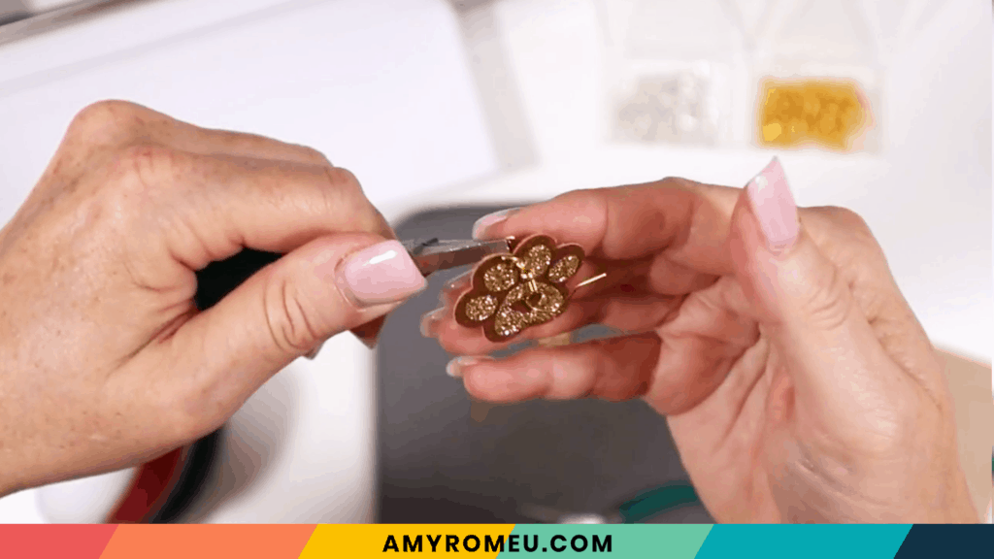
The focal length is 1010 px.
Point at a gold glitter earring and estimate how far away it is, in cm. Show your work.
Position in the image: (519, 288)
Edge pixels: (461, 324), (582, 248)
Apparent span = √((582 - 461)² + (324 - 248)²) = 143 px
True span ≈ 3.4 cm
Distance from the camera = focal length × true span / apparent span = 1010 × 3.4 / 143 = 24.0 cm
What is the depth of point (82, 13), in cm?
33.7
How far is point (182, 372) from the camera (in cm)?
22.0
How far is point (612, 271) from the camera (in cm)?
28.2
